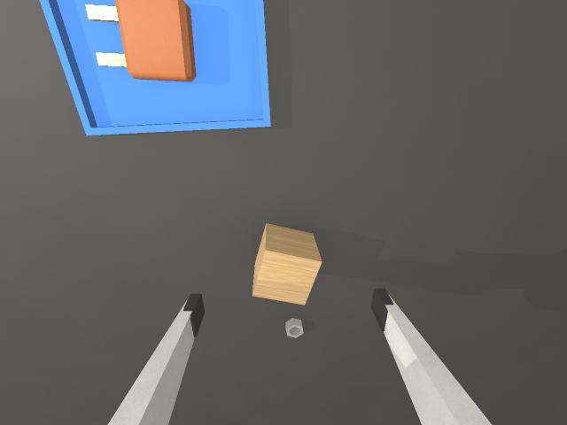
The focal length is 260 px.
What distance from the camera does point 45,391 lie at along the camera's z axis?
0.921 feet

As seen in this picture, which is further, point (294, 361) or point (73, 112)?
point (294, 361)

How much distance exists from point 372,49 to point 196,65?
112 mm

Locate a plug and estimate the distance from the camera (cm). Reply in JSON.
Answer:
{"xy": [151, 38], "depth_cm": 14.0}

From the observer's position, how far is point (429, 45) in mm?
164

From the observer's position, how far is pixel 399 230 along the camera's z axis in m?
0.219

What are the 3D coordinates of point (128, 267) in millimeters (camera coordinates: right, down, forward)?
(-133, 48, 221)

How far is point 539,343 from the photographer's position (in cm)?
28.8

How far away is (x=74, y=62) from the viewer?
15.4 cm

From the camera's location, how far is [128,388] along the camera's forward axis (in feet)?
0.935

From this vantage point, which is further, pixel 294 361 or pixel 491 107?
pixel 294 361

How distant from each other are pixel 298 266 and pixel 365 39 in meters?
0.153

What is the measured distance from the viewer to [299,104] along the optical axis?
0.174m

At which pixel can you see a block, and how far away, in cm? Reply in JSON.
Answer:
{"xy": [285, 265], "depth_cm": 17.9}

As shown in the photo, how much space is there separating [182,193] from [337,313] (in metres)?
0.185

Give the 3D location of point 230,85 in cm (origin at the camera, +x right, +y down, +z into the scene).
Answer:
(-3.4, -8.2, 16.5)

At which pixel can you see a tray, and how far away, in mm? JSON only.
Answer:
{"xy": [166, 104], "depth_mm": 167}

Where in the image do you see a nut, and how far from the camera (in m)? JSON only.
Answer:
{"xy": [295, 330], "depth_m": 0.257}

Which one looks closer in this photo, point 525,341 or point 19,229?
point 19,229

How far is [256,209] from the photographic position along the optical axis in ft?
0.671

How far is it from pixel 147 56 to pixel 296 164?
0.363ft
